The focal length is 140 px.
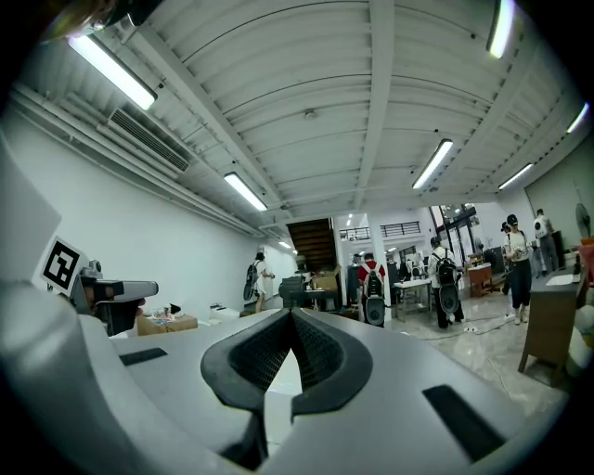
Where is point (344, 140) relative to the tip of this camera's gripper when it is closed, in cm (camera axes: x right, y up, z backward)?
(66.6, 137.6, -150.6)

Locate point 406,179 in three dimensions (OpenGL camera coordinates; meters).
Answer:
(2.262, 1.216, -2.327)

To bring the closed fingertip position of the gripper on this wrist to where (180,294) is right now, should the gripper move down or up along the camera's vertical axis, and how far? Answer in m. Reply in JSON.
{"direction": "down", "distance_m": 0.922}

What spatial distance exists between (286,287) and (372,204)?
300.6cm

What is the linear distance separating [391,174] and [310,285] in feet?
9.445

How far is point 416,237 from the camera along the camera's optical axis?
14.026 ft

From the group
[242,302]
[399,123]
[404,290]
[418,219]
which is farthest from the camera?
[418,219]

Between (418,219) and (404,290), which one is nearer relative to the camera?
(404,290)

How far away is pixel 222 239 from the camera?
10.493 ft

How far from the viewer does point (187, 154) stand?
152.7cm

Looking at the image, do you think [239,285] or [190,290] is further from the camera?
[239,285]

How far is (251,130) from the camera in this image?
4.605 ft

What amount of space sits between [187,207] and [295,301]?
2915mm

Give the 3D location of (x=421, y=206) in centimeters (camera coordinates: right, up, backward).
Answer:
(333.3, 85.4, -293.9)

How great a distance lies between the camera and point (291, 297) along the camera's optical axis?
2.716m

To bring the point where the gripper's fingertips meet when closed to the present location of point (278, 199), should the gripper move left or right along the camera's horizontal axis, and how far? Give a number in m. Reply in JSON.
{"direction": "left", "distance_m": 0.328}

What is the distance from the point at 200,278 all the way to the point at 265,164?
2461mm

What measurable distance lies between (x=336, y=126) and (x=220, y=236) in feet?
10.402

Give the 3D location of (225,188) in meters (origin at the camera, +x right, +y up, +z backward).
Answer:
(-1.343, 0.961, -2.463)

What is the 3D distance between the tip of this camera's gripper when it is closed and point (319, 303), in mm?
3252

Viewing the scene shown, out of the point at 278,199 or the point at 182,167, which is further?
the point at 278,199

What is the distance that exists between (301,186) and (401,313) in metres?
3.484

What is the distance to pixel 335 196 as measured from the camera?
303.2 centimetres

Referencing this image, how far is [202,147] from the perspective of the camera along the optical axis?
1.493 m

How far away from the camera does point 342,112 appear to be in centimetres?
122.1

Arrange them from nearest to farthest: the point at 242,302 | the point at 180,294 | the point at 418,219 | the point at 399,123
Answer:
the point at 399,123 → the point at 180,294 → the point at 242,302 → the point at 418,219

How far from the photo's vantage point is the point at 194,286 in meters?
2.260
